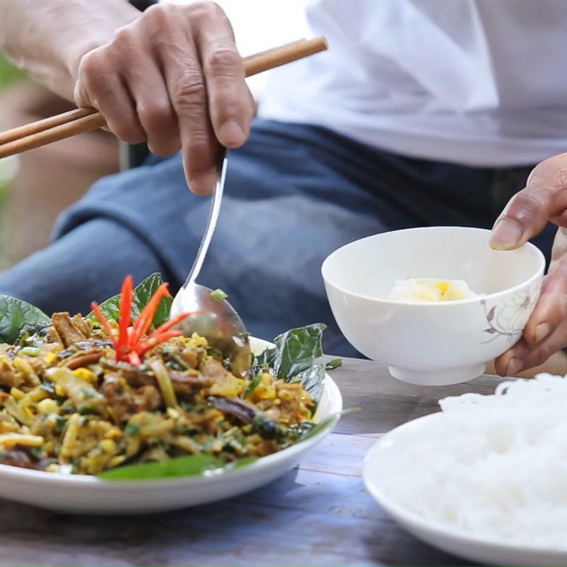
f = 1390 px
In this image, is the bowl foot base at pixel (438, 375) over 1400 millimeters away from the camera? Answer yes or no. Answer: No
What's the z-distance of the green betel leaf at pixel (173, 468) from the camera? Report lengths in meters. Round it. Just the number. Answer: 0.58
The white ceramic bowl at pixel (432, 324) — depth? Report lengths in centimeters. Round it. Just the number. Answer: 69
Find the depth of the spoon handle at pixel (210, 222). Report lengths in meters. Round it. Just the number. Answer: 0.73
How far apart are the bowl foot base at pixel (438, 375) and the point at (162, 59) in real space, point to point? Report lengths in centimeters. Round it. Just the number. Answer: 23
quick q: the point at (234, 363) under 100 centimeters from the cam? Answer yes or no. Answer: Yes
